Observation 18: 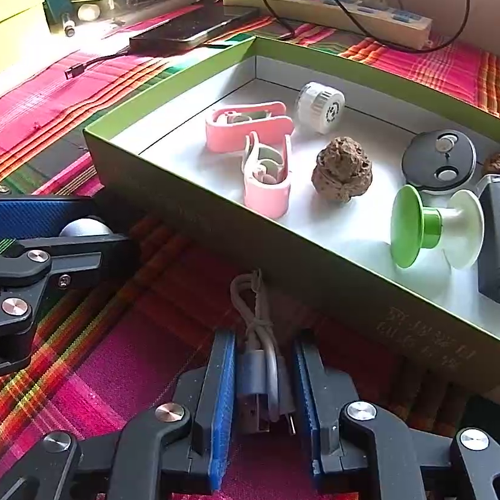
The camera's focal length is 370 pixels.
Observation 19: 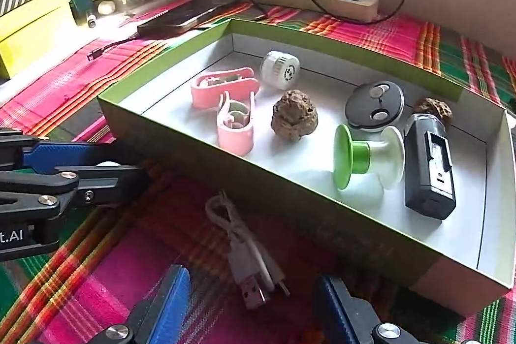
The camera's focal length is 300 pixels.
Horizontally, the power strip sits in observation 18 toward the right.
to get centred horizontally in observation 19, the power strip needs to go left.
